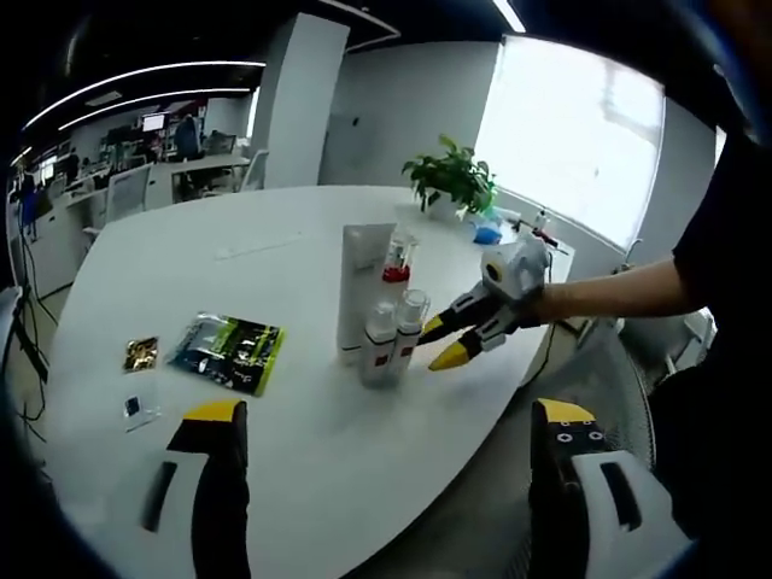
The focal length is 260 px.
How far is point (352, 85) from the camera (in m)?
2.77
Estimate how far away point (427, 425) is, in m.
0.27
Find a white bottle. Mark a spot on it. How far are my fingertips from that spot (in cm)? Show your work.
Where the fingertips would meet: pixel (385, 387), depth ≈ 12.4 cm
White bottle: pixel (376, 350), depth ≈ 26.1 cm
Forward = object depth - fingertip depth = 26.1 - 12.4 = 13.7 cm
Right of the fingertips ≈ -1.2 cm
Down from the fingertips ≈ 1.3 cm
Straight-line distance = sqrt(forward^2 + right^2 + down^2) = sqrt(13.7^2 + (-1.2)^2 + 1.3^2) = 13.8 cm
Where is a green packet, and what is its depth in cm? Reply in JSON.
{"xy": [232, 350], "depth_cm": 28.5}
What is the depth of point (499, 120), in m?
1.91
